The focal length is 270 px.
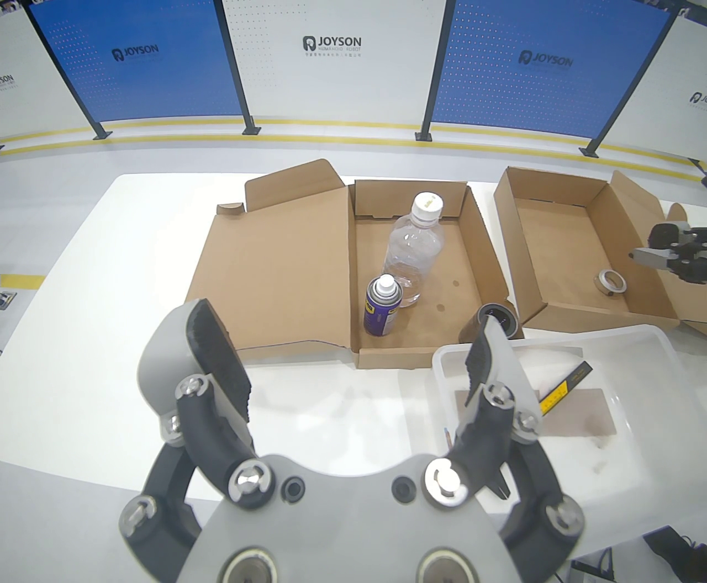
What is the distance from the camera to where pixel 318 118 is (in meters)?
2.174

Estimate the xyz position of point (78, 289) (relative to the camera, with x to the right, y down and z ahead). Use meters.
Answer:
(-0.480, -0.025, 0.441)

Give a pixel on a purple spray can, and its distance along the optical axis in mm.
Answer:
[379, 308], 325 mm

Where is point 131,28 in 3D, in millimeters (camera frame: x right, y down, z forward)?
(-1550, -1956, 1648)

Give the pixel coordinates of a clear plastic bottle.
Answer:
[414,253]

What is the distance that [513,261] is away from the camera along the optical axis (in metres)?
0.443

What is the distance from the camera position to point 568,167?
202.1 cm

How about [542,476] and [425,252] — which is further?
[425,252]

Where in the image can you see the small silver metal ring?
(611, 283)

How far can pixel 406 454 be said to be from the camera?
319 millimetres

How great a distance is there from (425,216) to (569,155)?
279.3cm

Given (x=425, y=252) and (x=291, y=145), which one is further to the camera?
(x=291, y=145)

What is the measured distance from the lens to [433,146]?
2.130 m

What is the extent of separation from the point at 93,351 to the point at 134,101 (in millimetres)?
2883

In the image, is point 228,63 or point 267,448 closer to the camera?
point 267,448

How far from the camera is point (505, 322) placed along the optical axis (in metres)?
0.333

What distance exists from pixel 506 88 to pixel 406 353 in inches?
99.93

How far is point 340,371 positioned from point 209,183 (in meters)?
0.516

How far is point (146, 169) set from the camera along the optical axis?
2.012m

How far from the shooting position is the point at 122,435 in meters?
0.326
